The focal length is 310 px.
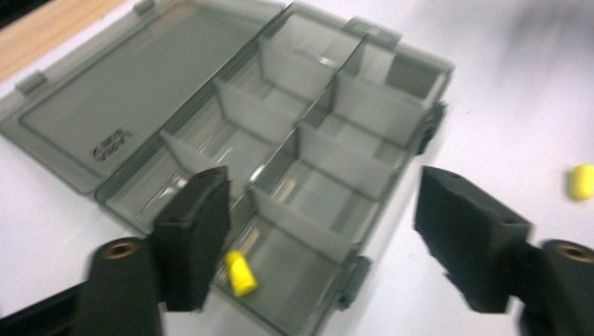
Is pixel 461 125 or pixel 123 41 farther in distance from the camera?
pixel 123 41

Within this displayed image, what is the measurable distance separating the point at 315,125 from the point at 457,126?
11.3 cm

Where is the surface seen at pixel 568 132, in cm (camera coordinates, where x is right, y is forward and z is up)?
(21.2, 23.6, 2.8)

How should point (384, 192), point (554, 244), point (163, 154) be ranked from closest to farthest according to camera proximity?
1. point (554, 244)
2. point (384, 192)
3. point (163, 154)

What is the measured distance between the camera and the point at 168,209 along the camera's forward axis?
0.240 feet

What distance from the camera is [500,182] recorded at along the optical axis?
21.3cm

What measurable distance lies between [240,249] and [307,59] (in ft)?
0.43

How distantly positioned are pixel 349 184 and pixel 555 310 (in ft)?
0.49

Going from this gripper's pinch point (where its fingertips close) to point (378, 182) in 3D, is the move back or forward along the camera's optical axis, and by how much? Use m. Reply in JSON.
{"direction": "forward", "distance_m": 0.068}

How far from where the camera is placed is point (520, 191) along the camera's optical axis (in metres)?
0.21

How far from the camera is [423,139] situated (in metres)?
0.20

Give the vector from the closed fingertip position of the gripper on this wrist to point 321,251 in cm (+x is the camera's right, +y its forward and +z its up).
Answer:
(0.5, 6.5, -4.1)

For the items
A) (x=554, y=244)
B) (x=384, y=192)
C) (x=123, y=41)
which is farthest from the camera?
(x=123, y=41)

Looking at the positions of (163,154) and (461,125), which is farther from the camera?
(461,125)

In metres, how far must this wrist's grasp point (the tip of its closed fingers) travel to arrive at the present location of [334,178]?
0.09

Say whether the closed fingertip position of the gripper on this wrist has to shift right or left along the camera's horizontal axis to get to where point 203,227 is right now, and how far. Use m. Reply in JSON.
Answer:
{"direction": "left", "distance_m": 0.032}

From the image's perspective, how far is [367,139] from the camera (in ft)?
0.74

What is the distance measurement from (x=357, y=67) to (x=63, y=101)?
0.23m

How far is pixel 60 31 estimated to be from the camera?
29.6 centimetres

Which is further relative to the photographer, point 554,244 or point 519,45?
point 519,45

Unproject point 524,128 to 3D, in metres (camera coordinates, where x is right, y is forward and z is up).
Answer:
(0.178, 0.237, 0.032)

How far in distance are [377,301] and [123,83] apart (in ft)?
0.80

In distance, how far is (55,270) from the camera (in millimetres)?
176

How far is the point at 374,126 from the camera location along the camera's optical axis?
21.9 cm

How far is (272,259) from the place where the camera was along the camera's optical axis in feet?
0.59

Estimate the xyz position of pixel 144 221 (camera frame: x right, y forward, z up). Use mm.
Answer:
(-95, 189, -33)
